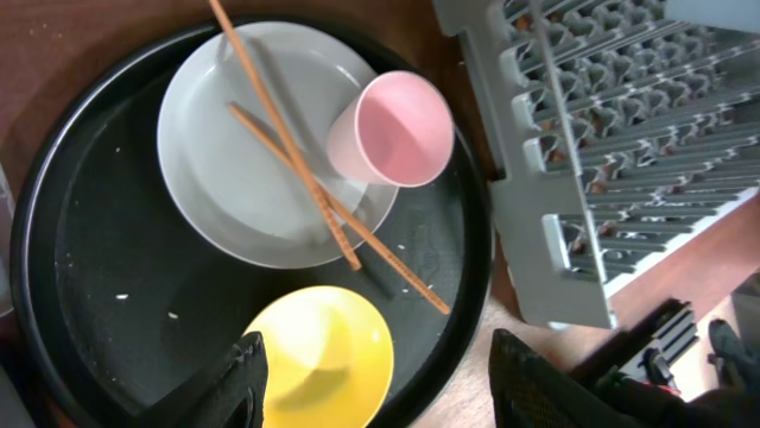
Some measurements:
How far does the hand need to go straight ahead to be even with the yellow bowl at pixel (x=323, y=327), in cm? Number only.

17.5

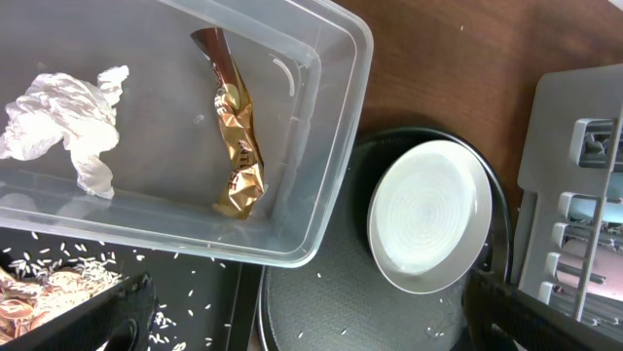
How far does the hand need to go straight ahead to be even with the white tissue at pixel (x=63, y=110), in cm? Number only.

13.7

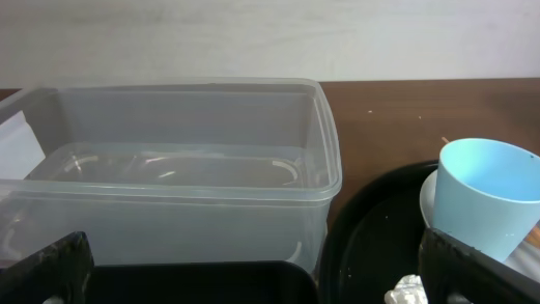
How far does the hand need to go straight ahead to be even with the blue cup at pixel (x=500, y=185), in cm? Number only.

15.7

